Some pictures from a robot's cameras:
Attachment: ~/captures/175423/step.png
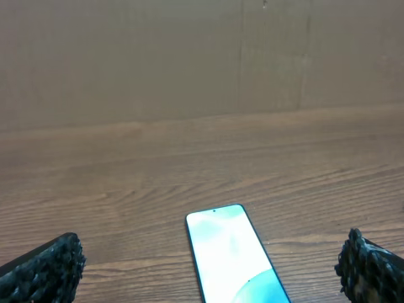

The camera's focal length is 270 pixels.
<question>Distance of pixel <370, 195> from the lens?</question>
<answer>36.7 centimetres</answer>
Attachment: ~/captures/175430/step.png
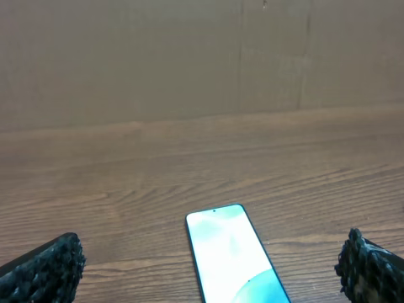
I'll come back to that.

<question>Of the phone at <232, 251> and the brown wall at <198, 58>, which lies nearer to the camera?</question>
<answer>The phone</answer>
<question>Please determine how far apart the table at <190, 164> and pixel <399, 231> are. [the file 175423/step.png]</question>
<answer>30.3 centimetres</answer>
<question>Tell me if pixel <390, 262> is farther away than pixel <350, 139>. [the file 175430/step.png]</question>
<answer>No</answer>
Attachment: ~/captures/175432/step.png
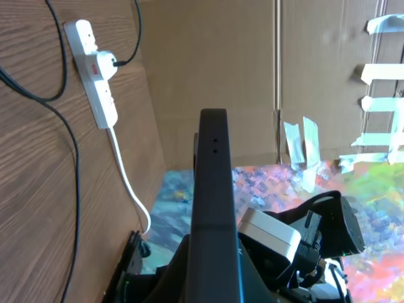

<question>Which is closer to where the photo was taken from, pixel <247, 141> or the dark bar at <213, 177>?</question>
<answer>The dark bar at <213, 177></answer>
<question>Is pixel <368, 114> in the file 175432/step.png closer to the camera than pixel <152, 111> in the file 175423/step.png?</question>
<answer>No</answer>
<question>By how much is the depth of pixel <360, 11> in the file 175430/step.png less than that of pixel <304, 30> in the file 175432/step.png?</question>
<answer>25.3 centimetres</answer>
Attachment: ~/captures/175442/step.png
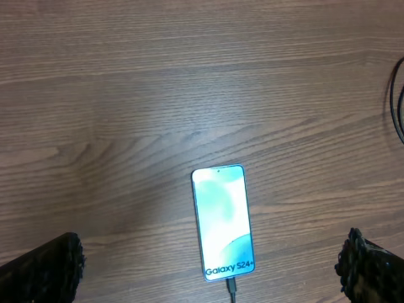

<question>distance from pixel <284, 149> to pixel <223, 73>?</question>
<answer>14.6 centimetres</answer>
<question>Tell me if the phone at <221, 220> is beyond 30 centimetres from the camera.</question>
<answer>Yes</answer>
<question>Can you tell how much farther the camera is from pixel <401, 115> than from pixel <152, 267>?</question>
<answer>6.6 centimetres</answer>
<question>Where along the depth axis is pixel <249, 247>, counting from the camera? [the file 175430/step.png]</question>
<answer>29.3 centimetres</answer>
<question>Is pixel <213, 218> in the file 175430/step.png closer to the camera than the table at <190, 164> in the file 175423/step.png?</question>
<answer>Yes</answer>
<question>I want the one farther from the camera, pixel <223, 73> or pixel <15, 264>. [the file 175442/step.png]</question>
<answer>Pixel <223, 73></answer>
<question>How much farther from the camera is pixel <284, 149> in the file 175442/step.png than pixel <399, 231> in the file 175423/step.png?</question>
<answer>10.3 centimetres</answer>
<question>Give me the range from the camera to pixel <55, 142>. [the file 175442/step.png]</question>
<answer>36.4 centimetres</answer>
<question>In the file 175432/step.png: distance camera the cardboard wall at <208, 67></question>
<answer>88.6 centimetres</answer>
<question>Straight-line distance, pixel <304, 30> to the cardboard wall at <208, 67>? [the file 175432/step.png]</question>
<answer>31.4 centimetres</answer>
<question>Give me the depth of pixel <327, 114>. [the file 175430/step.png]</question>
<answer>61.9 centimetres</answer>
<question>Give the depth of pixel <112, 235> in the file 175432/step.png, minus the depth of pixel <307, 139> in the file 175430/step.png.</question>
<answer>9.1 centimetres</answer>
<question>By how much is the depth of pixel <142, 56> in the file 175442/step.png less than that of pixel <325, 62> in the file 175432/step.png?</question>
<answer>45.9 centimetres</answer>
